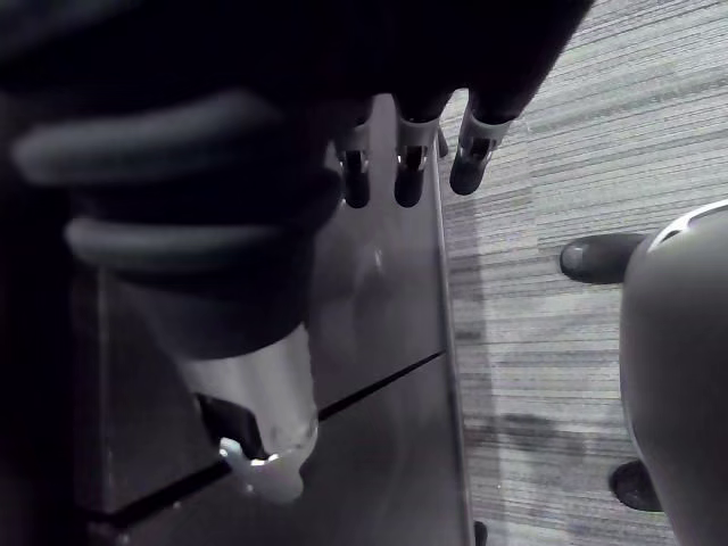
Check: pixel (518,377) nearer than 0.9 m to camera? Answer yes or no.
Yes.

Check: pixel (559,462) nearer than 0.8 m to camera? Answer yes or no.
Yes.

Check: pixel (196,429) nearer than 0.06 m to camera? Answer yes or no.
No.

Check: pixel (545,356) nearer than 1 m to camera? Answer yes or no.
Yes.

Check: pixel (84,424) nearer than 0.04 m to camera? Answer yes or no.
No.

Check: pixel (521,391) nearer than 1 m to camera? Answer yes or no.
Yes.

